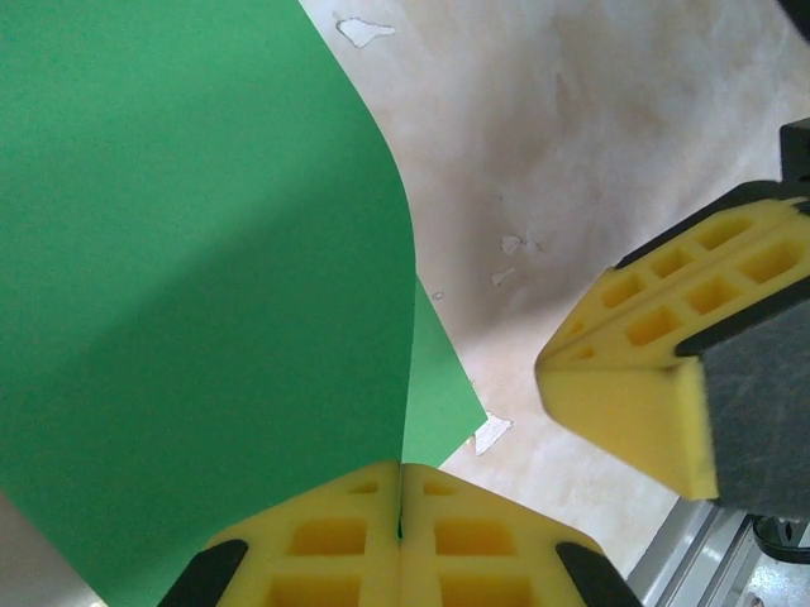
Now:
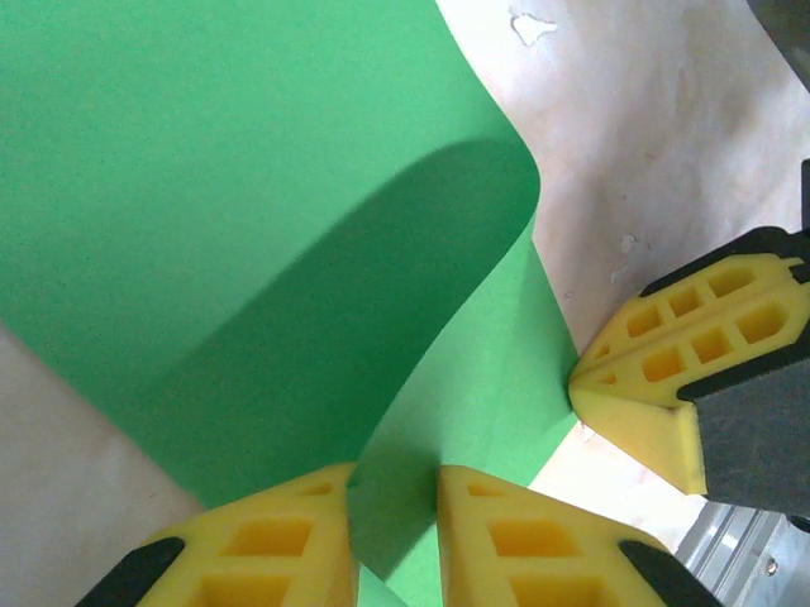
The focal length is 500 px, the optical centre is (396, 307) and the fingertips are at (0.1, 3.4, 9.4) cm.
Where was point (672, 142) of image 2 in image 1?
[557, 145]
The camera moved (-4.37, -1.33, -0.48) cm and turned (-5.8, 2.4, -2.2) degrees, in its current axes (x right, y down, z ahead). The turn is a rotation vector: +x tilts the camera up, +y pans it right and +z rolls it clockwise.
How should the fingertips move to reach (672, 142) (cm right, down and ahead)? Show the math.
Match in image 1: (557, 145)
Lens distortion: small
Corrected for the turn = (557, 145) rotated by (5.8, -2.4, 2.2) degrees = (547, 96)
Disparity in x = 547 - 672 = -125 px
Pixels from centre = 547 - 396 = 151 px
Depth = (focal length × move right - pixels from centre × move ahead) / disparity = (500 × (-4.37) - 151 × (-0.48)) / (-125) = (-2185 - (-72.48)) / (-125) = -2112.52 / (-125) = 16.9 cm
Right of the camera ≈ 9.5 cm
Down from the camera ≈ -5.7 cm
From the fingertips = (right, down, depth) - fingertips = (9.5, -5.7, 16.9) - (0.1, 3.4, 9.4) = (9.4, -9.1, 7.5) cm
Between the fingers? no
